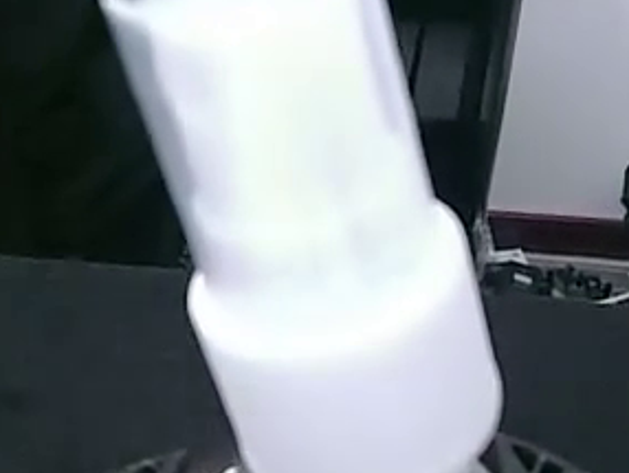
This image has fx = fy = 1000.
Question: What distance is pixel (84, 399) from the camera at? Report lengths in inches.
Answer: about 9.7 inches

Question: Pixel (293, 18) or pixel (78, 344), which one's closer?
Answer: pixel (293, 18)

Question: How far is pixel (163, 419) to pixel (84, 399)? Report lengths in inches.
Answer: about 0.8 inches

